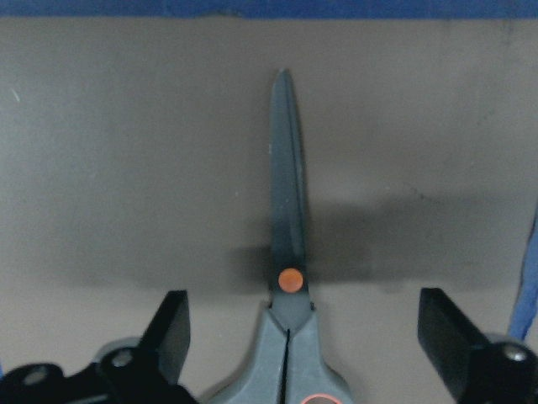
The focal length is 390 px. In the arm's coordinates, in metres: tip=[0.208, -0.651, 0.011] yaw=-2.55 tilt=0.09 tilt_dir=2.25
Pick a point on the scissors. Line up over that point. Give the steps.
Scissors: pixel (287, 372)
Spot straight below the gripper: (304, 295)
Error right in the image ≈ -0.007 m
Error up in the image ≈ -0.036 m
Image right, in the arm's axes = (cos(yaw), sin(yaw)) = (cos(-2.55), sin(-2.55)) = (-0.830, -0.558)
Image up, in the arm's axes = (-sin(yaw), cos(yaw)) = (0.558, -0.830)
Move = error right × image right + error up × image up = -0.007 × (-0.830, -0.558) + (-0.036) × (0.558, -0.830) = (-0.014, 0.034) m
New position = tip + move = (0.208, -0.651) + (-0.014, 0.034) = (0.194, -0.617) m
Distance to move = √((-0.014)² + 0.034²) = 0.037 m
Lined up before moving (within 0.02 m)? 0.037 ≥ 0.02, so no
